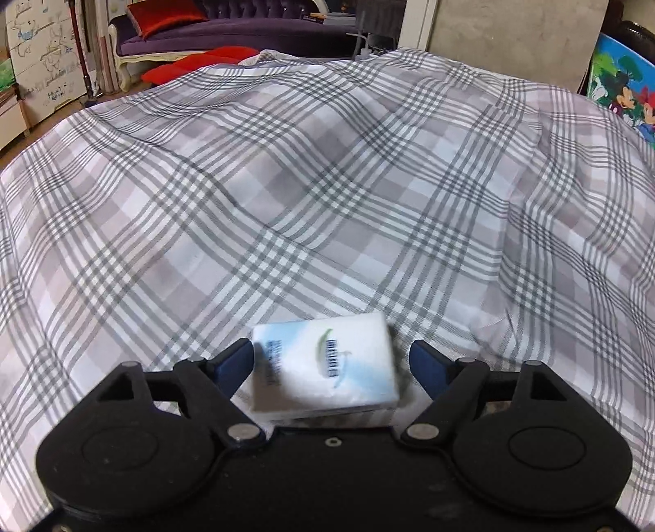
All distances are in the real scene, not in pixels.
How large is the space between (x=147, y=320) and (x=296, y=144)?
18.8 cm

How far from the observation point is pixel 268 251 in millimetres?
218

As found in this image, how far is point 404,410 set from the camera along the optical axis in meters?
0.155

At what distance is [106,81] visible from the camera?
4.360 feet

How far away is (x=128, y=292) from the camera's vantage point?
0.592 ft

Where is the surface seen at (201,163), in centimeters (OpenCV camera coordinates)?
(-11.0, -8.9, 22.3)

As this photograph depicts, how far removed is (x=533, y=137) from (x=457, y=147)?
10.3cm

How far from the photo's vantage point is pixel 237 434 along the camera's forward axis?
54 millimetres

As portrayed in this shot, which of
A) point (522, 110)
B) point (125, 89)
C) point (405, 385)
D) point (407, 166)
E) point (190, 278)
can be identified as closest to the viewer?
point (405, 385)

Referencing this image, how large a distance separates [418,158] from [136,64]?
2053 millimetres

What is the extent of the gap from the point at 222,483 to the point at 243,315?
15.6 cm

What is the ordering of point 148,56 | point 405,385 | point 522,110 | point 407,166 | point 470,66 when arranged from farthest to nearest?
point 148,56 > point 470,66 > point 522,110 > point 407,166 > point 405,385

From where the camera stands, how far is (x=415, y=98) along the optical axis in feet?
1.063

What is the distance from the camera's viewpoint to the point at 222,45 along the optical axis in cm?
93.9

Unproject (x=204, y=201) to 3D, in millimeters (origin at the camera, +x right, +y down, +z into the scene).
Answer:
(-99, -53, 213)

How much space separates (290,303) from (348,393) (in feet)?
0.261

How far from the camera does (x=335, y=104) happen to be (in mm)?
285

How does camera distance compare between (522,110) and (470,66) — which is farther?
(470,66)

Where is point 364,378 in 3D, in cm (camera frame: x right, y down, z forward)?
(1.4, 5.1, 14.0)

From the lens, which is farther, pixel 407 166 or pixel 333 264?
pixel 407 166

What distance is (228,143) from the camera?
0.239 metres

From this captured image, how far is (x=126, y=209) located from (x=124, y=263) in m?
0.051

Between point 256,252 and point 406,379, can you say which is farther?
point 256,252
